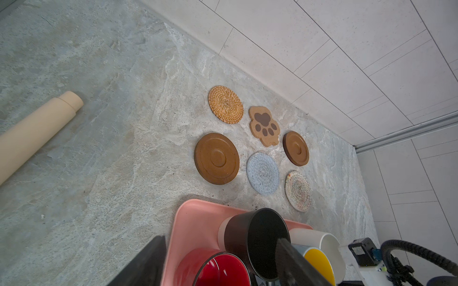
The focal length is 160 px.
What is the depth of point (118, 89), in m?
0.304
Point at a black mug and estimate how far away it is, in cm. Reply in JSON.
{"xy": [260, 233], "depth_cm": 28.8}
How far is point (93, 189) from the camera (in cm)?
23.9
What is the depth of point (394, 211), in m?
0.636
